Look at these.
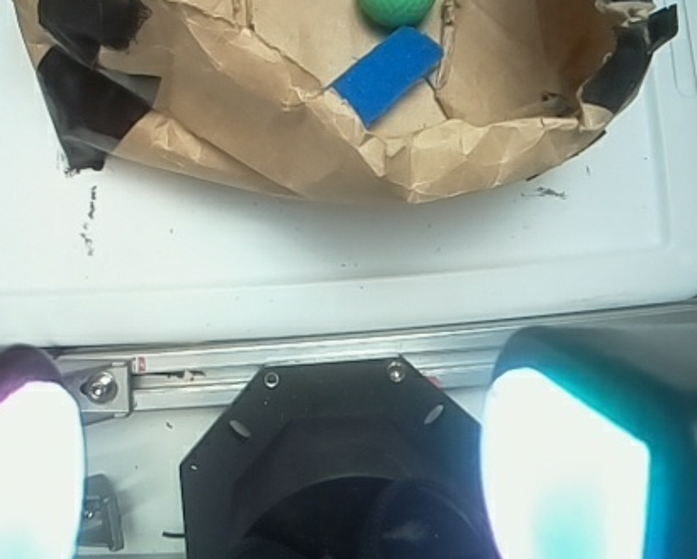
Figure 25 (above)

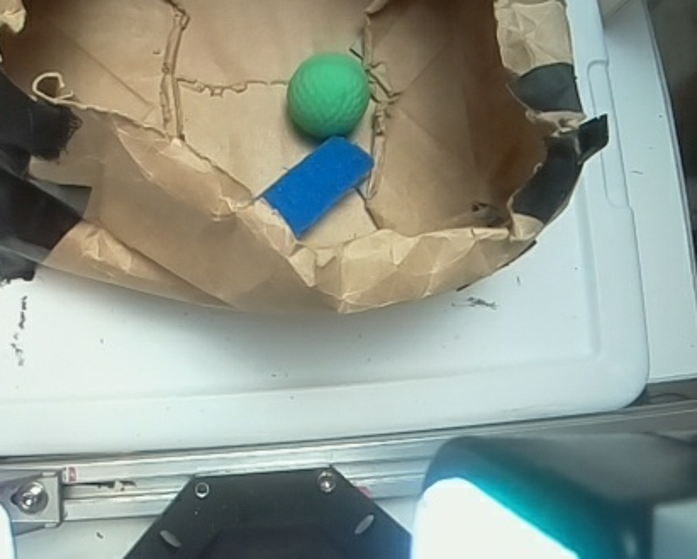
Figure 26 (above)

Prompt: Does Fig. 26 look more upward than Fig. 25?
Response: yes

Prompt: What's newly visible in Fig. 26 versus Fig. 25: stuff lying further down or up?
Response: up

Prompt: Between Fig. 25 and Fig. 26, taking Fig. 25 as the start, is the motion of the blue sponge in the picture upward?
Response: no

